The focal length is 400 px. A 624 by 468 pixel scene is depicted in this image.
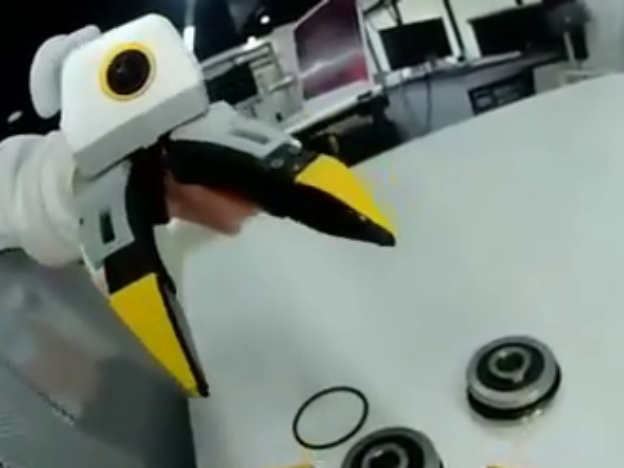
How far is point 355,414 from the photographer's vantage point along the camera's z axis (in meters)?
0.19

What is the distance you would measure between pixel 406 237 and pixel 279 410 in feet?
0.66

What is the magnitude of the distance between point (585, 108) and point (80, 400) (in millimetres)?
808

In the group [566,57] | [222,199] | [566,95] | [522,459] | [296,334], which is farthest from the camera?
[566,57]

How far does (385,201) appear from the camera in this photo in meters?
0.47

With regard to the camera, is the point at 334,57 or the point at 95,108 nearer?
the point at 95,108

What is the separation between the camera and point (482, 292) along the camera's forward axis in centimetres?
23.8

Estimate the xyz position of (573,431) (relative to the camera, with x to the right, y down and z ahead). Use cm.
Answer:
(10.5, 8.1, 12.4)

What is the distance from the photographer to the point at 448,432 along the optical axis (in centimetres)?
15.5

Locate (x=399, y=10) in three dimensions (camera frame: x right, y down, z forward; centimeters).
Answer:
(82.6, -248.0, 383.4)

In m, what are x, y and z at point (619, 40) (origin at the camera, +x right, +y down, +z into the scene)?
(1.458, -1.048, 1.401)

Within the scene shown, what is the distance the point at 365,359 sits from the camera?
0.23 m

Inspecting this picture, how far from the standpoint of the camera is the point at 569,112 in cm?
55.9

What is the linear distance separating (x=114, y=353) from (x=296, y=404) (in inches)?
7.88

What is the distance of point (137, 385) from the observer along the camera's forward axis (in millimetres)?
319

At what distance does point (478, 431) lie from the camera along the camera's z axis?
14.9 cm

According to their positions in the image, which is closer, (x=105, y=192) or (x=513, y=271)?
(x=105, y=192)

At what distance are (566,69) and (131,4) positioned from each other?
346.8cm

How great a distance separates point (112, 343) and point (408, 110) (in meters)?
2.21

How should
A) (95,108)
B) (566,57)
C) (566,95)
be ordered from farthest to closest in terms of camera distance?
(566,57) > (566,95) > (95,108)

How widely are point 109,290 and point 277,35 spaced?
5.10 m

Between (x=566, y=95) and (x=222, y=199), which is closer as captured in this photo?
(x=222, y=199)

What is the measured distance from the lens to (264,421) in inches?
8.42
